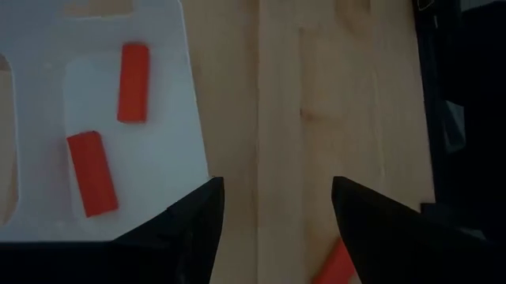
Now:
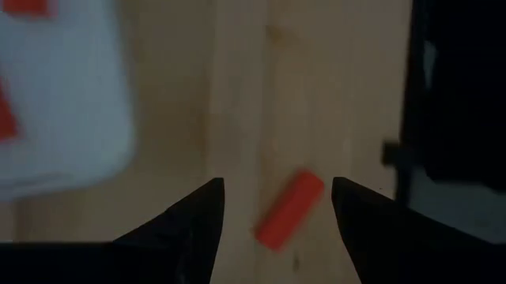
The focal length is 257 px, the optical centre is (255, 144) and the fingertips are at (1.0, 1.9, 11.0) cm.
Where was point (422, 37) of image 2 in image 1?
[437, 100]
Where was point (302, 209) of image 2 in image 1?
[347, 272]
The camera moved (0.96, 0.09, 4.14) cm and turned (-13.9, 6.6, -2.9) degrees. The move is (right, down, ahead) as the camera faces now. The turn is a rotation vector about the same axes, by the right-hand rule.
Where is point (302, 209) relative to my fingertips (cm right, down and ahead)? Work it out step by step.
Same point in image 1: (347, 272)
Lens distortion: small, but the point shifts too little to triangulate reliably
Estimated depth ≈ 24.7 cm
Right of the camera = (x − centre x) × depth ÷ focal length = (302 − 255) × 24.7 ÷ 257 = 4.5 cm
Down from the camera = (y − centre y) × depth ÷ focal length = (209 − 144) × 24.7 ÷ 257 = 6.2 cm
From the fingertips = (right, down, depth) − fingertips = (4.5, 6.2, 24.7) − (1.0, 1.9, 11.0) = (3.5, 4.3, 13.7) cm
Between the fingers? no
